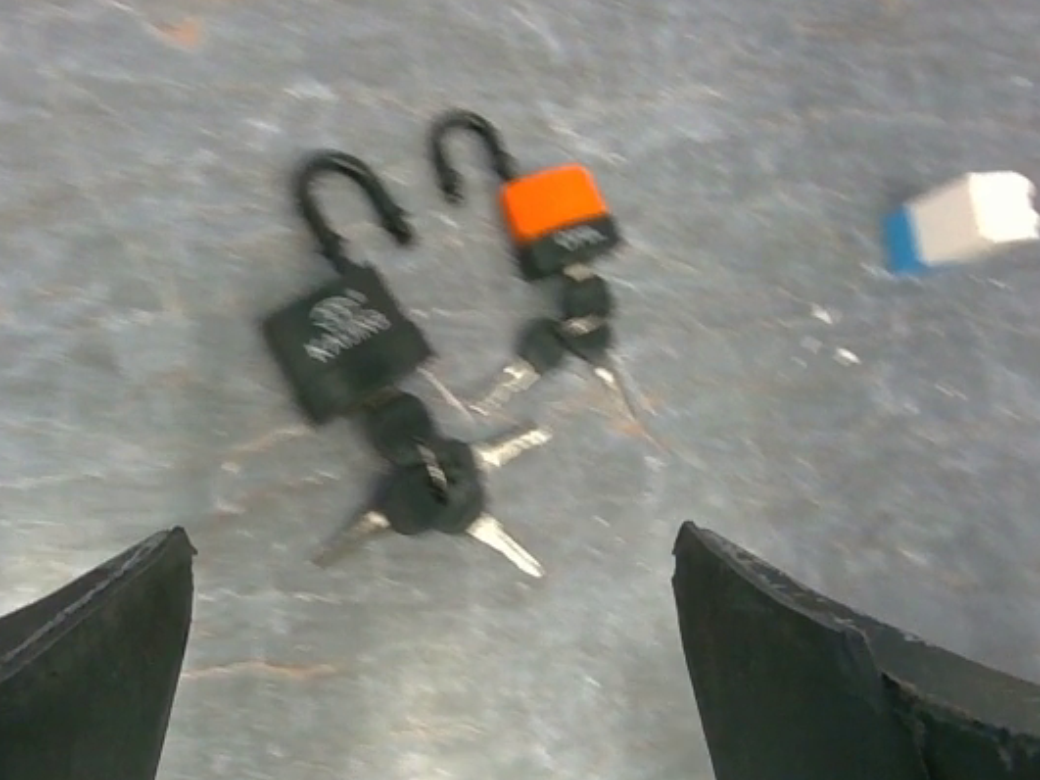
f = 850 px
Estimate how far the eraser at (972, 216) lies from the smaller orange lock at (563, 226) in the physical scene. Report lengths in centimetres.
20.4 centimetres
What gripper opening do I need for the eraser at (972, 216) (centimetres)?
3.9 centimetres
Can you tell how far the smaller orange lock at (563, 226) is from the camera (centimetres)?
36.7 centimetres
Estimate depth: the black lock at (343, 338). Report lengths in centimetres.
32.8 centimetres
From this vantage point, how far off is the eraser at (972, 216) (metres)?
0.402 metres
